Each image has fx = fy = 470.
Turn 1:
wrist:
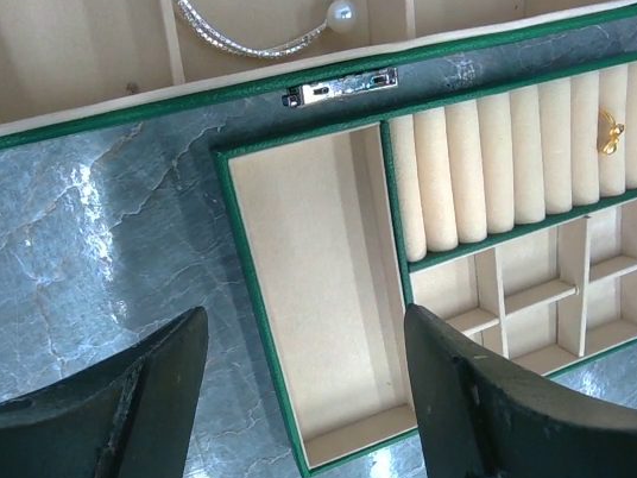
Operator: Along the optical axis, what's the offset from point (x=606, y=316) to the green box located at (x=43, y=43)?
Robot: -4.5 inches.
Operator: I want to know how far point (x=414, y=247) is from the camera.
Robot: 8.1 inches.
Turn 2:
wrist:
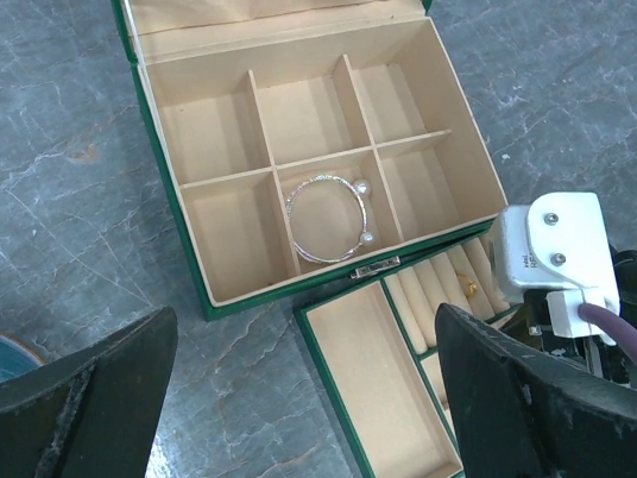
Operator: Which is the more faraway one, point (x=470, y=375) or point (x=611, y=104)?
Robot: Point (x=611, y=104).
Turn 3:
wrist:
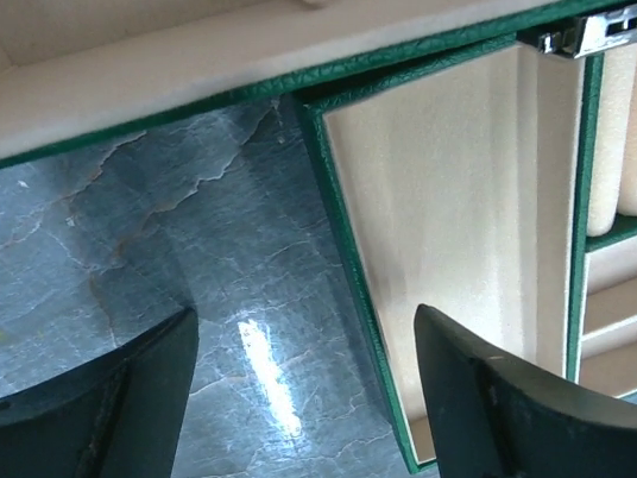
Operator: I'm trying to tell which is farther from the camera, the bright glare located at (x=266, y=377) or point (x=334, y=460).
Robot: Point (x=334, y=460).
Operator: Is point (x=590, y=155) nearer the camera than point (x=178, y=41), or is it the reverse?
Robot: Point (x=178, y=41).
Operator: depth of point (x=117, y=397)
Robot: 3.3 inches.
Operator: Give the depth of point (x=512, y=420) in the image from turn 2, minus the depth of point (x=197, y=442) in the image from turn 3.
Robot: -3.6 inches.
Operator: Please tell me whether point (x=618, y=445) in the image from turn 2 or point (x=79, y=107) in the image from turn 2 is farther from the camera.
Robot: Point (x=79, y=107) in the image from turn 2.
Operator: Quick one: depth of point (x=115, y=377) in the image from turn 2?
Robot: 3.9 inches.
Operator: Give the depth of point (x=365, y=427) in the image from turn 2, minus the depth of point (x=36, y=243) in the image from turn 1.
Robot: 6.2 inches.
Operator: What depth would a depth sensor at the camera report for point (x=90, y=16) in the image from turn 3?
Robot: 3.8 inches.
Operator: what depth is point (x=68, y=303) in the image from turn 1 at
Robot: 7.3 inches.
